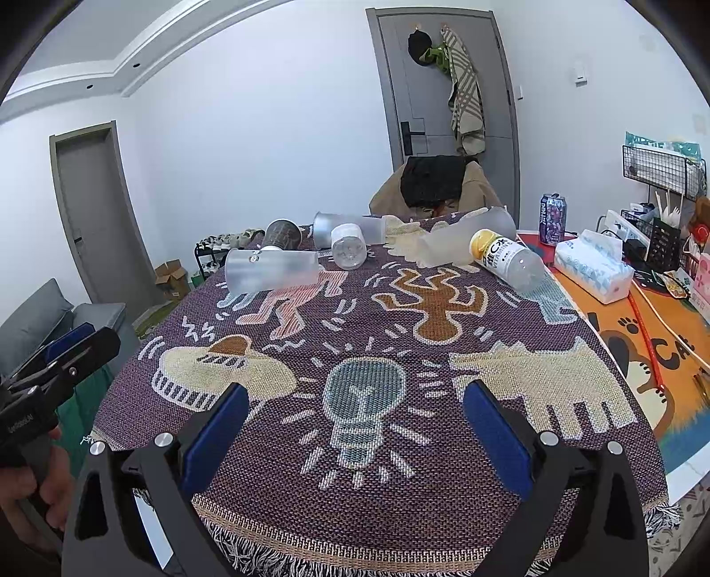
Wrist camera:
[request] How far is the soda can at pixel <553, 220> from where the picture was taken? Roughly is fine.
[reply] 0.45 m
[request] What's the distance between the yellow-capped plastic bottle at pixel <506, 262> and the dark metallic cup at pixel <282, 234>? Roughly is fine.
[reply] 0.43 m
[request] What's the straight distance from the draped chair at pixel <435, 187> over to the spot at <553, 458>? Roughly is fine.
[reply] 1.11 m
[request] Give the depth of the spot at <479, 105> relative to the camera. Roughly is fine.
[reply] 1.22 m
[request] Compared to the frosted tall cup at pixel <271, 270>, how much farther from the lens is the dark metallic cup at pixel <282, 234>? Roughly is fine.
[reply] 0.10 m
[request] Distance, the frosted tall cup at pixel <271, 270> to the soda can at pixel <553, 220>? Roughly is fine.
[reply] 0.58 m
